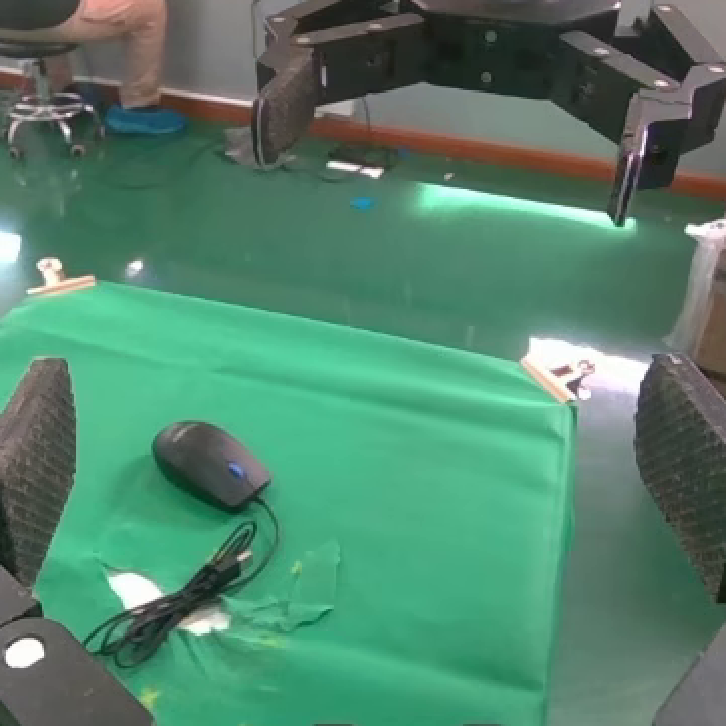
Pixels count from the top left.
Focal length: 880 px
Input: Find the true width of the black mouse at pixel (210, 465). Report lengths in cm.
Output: I'd say 5.5 centimeters.
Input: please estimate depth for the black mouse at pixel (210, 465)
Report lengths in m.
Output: Around 0.703 meters.
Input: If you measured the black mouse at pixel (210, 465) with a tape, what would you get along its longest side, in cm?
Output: My estimate is 9.3 centimeters.
